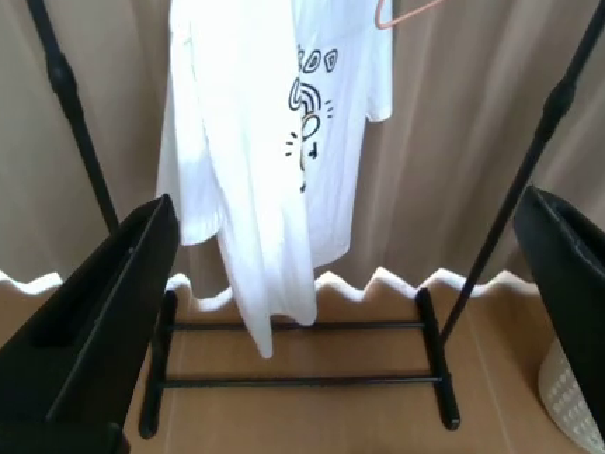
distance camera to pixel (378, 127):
91 cm
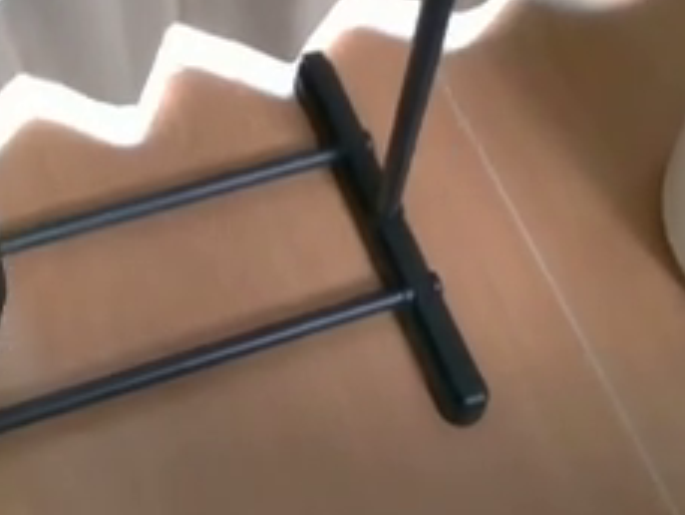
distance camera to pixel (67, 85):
93 cm
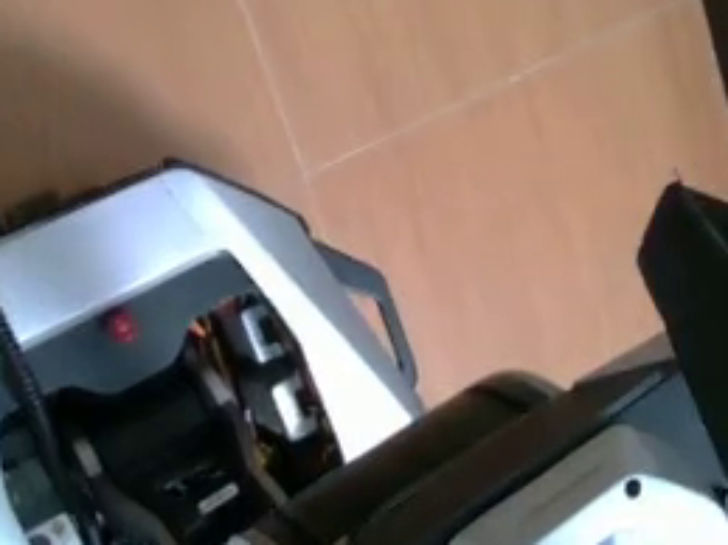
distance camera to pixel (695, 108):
161 cm
